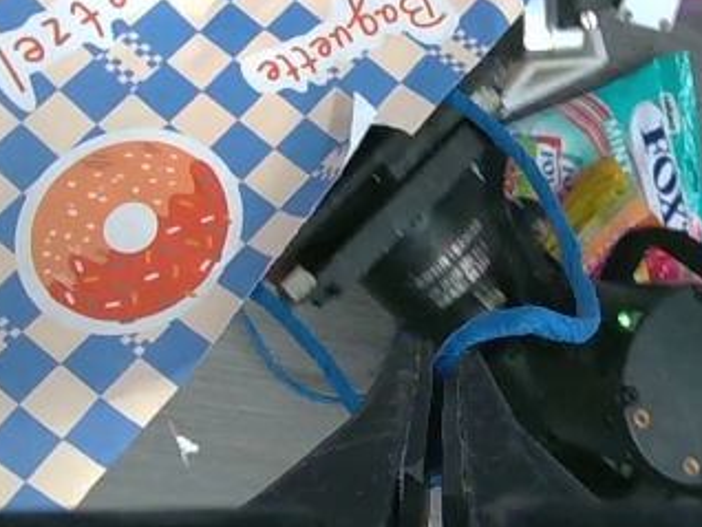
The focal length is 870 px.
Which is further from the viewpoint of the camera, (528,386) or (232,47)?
(528,386)

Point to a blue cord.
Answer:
(519, 325)

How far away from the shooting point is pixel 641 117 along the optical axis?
17.74 inches

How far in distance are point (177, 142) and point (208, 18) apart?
3.4 centimetres

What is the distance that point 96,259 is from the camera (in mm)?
198

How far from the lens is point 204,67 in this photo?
0.705 feet

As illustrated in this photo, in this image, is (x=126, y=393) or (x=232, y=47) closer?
(x=126, y=393)

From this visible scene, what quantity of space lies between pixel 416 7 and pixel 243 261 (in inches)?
3.19

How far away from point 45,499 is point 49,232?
0.057m

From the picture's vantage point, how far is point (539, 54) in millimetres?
281

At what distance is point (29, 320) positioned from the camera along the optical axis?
0.630ft

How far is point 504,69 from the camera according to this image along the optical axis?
285 mm

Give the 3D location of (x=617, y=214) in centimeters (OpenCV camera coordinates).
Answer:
(13.1, -2.4, 41.7)

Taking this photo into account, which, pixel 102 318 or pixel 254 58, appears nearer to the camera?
pixel 102 318

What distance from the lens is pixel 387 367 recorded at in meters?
0.131

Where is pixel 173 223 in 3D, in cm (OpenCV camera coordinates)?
(-4.0, -0.9, 20.5)

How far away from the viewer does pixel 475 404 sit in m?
0.112

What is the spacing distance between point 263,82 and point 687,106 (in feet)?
1.067
